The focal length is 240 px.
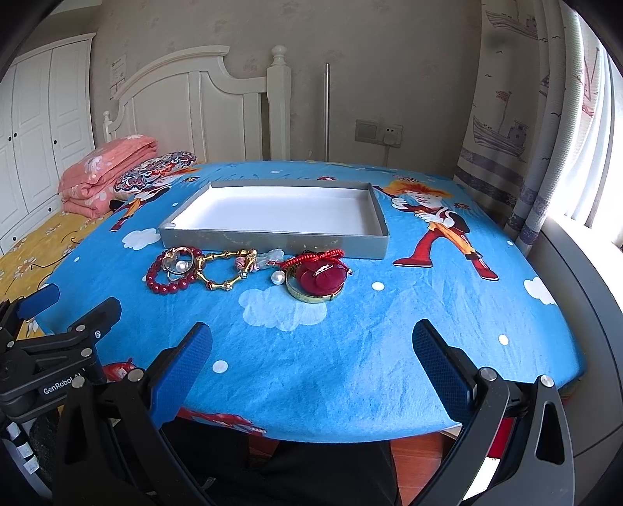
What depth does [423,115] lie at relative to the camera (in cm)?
68.3

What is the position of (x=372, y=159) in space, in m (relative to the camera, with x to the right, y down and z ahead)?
(0.226, -0.373, 0.846)

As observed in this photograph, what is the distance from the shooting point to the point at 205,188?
1.259ft

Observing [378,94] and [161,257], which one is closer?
[161,257]

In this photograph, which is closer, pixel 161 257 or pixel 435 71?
pixel 161 257

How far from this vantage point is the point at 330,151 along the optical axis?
0.876 metres

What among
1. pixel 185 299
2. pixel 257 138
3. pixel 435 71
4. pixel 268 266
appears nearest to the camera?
pixel 185 299

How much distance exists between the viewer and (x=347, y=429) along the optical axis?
127mm

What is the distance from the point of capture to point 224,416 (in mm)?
132

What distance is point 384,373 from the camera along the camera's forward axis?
15.9 cm

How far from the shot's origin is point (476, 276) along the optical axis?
24.4cm

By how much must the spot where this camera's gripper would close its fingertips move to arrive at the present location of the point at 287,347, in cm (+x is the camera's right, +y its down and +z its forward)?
(-2.1, 3.5, 5.0)

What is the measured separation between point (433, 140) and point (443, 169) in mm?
117

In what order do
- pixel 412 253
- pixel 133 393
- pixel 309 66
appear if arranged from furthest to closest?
pixel 309 66 → pixel 412 253 → pixel 133 393

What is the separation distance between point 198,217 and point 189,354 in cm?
31.1

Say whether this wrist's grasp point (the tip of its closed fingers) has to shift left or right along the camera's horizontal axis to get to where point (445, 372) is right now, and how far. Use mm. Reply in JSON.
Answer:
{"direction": "right", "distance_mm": 48}

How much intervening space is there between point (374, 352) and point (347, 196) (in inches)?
11.07

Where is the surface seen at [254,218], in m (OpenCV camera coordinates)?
(-0.085, -0.056, 0.338)

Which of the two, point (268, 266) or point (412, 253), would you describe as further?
point (412, 253)

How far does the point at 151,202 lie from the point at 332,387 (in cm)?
49.1

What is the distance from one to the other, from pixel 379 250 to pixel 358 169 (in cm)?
35.3

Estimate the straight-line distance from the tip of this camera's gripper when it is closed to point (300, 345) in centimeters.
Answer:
6.3

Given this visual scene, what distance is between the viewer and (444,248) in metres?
0.290

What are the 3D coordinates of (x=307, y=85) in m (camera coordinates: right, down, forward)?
(-0.022, -0.656, 0.743)

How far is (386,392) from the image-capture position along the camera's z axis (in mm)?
147

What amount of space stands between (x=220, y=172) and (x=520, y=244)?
0.660m

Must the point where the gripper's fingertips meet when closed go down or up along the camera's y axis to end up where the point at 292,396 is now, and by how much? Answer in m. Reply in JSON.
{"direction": "down", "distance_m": 0.060}
